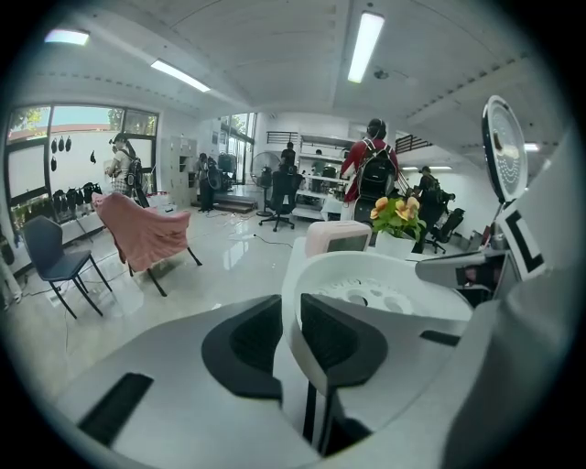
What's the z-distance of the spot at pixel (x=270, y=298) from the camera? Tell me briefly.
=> 0.10 m, roughly.
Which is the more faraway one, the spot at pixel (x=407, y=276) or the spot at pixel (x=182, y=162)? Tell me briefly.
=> The spot at pixel (x=182, y=162) is more distant.
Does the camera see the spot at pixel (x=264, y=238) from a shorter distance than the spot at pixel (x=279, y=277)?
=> No
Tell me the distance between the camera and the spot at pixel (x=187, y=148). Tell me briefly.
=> I'd estimate 2.80 m.
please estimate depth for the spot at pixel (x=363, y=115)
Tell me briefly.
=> That's 2.50 m.
